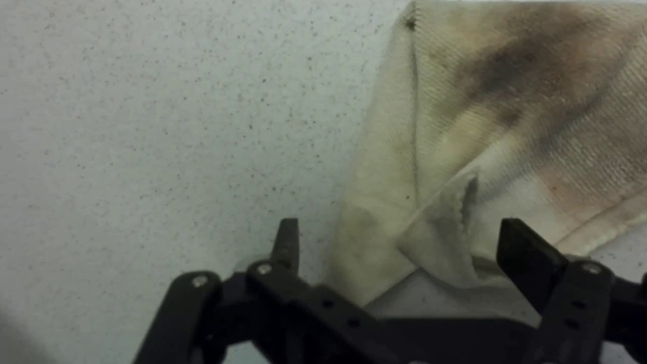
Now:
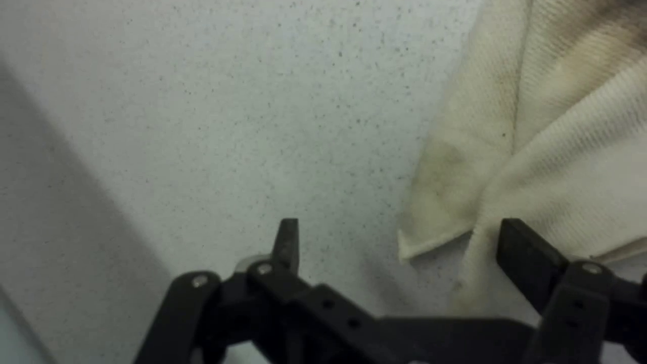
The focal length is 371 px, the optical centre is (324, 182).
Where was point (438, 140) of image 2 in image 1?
[352, 205]
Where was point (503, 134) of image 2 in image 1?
[407, 197]
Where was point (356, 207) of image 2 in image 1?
hidden
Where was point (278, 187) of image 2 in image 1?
[194, 259]
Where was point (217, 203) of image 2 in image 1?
[124, 283]
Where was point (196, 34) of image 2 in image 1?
[90, 105]
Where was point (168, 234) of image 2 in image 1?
[62, 323]
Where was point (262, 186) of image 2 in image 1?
[176, 260]
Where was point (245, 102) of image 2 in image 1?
[151, 175]
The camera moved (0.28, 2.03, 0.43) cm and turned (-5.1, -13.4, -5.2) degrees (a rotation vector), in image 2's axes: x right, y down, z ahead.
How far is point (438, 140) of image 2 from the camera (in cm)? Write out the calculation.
Same point in image 1: (352, 205)
Lens distortion: small
Without the rotation = (352, 205) rotated by (5.1, 13.4, 5.2) degrees = (441, 179)
Shift in y = 179 − 140 = 39 px
Pixels from centre = 179 − 182 = -3 px
Depth = (focal length × move down − pixels from centre × move ahead) / shift = (371 × 2.03 − (-3) × 0.43) / 39 = (753.13 − (-1.29)) / 39 = 754.42 / 39 = 19.3 cm
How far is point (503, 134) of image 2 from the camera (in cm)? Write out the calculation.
Same point in image 1: (407, 197)
Lens distortion: small
Without the rotation = (407, 197) rotated by (5.1, 13.4, 5.2) degrees = (505, 176)
Shift in y = 176 − 134 = 42 px
Pixels from centre = 176 − 182 = -6 px
Depth = (focal length × move down − pixels from centre × move ahead) / shift = (371 × 2.03 − (-6) × 0.43) / 42 = (753.13 − (-2.58)) / 42 = 755.71 / 42 = 18.0 cm
